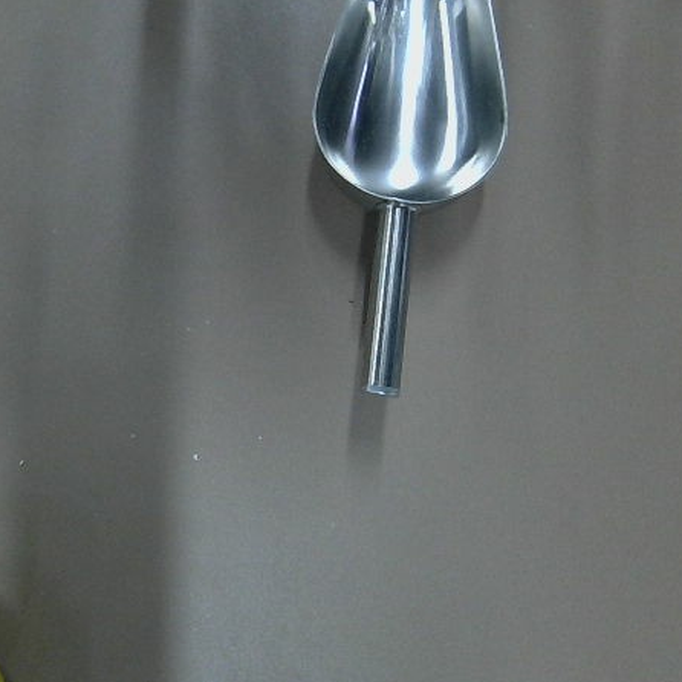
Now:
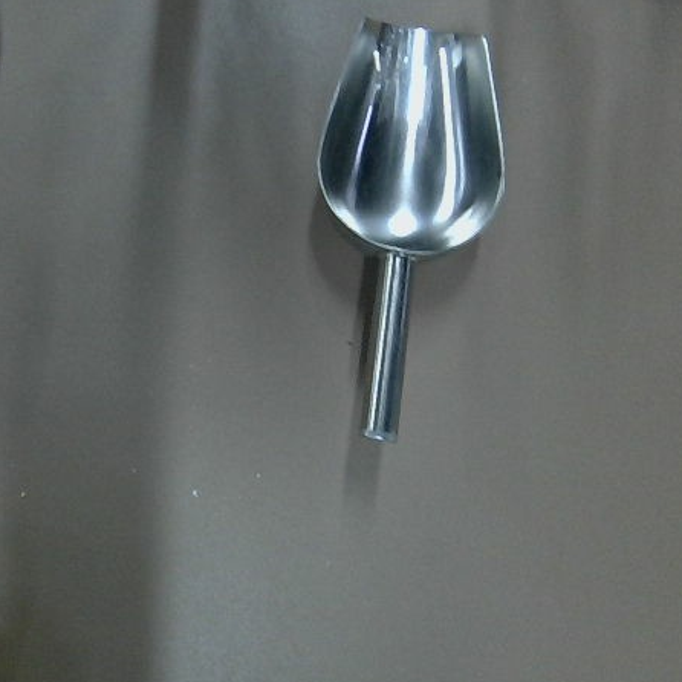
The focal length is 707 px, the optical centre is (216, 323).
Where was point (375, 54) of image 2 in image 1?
[370, 6]
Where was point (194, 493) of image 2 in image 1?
[195, 457]
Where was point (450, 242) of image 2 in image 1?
[452, 191]
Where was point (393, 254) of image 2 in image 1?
[393, 205]
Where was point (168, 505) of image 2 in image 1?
[170, 470]
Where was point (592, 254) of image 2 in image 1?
[601, 204]
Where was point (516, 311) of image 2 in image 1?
[522, 264]
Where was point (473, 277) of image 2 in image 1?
[477, 230]
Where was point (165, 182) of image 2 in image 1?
[159, 142]
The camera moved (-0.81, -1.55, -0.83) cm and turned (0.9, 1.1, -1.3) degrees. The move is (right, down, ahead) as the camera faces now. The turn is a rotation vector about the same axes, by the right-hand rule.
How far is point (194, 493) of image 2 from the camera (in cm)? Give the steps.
In image 1: (195, 457)
Lens distortion: small
Without the rotation = (195, 457) rotated by (-0.9, -1.1, 1.3) degrees = (178, 468)
Parallax in y = 468 − 493 = -25 px
Pixels from centre = 468 − 323 = 145 px
Depth = (focal length × move down − pixels from centre × move ahead) ÷ parallax = (707 × (-1.55) − 145 × (-0.83)) ÷ (-25) = (-1095.85 − (-120.35)) ÷ (-25) = -975.5 ÷ (-25) = 39.0 cm
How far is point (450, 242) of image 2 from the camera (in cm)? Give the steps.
In image 1: (452, 191)
Lens distortion: small
Without the rotation = (452, 191) rotated by (-0.9, -1.1, 1.3) degrees = (439, 208)
Parallax in y = 208 − 242 = -34 px
Pixels from centre = 208 − 323 = -115 px
Depth = (focal length × move down − pixels from centre × move ahead) ÷ parallax = (707 × (-1.55) − (-115) × (-0.83)) ÷ (-34) = (-1095.85 − 95.45) ÷ (-34) = -1191.3 ÷ (-34) = 35.0 cm
